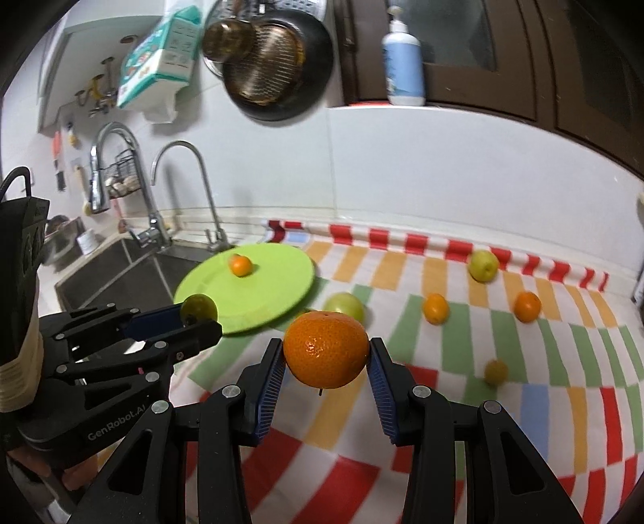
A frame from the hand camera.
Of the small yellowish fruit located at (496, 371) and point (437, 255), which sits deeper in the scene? point (437, 255)
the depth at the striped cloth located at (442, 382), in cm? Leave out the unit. 21.0
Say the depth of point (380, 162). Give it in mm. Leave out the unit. 367
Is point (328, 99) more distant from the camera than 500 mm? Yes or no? No
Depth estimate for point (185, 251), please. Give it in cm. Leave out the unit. 55.4
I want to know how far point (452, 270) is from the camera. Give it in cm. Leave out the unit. 36.1
